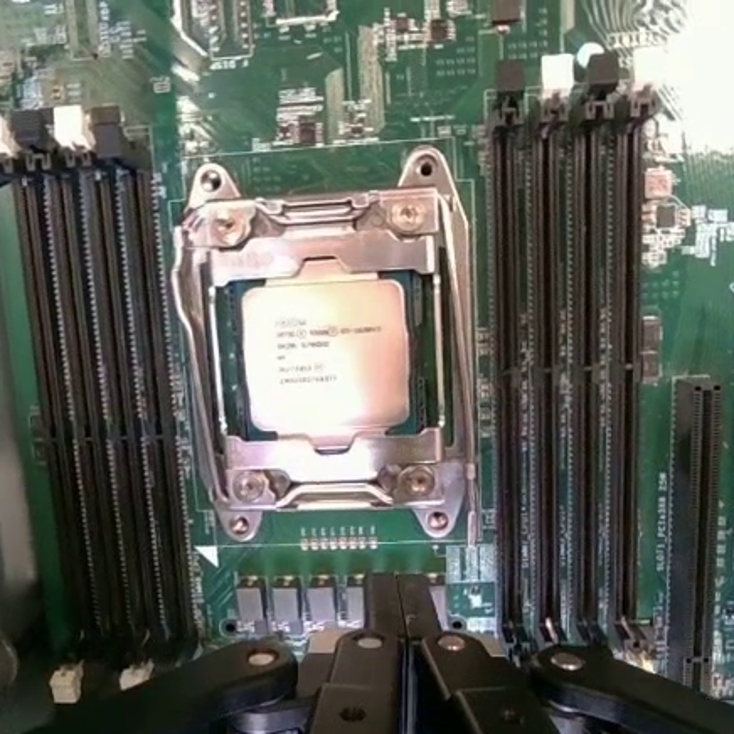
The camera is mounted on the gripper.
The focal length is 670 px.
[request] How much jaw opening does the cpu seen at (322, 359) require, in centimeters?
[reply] 4.3 centimeters
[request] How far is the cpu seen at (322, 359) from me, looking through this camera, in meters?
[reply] 0.172 meters
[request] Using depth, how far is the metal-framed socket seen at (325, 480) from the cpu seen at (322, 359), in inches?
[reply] 1.3 inches
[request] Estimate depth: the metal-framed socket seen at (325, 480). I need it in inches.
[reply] 7.1 inches
